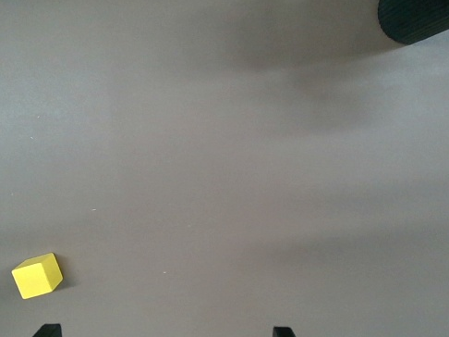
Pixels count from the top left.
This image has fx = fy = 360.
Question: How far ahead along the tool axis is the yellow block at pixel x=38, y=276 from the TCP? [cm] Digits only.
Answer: 36.5

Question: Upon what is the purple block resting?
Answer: The block is yellow rather than purple, and it is resting on a grey surface.

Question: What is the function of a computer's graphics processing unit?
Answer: It performs many calculations in parallel, particularly those required to render images.

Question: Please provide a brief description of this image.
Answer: The image shows a mostly empty grey surface with a small block at the lower left, part of a dark, rounded object at the upper right, and two dark tips at the bottom edge.

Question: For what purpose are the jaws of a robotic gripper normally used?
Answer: They are normally used to grasp and hold objects.

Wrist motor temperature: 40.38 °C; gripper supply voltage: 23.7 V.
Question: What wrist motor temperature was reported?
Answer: The reported wrist motor temperature was 40.38 °C.

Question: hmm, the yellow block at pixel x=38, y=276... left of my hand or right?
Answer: left

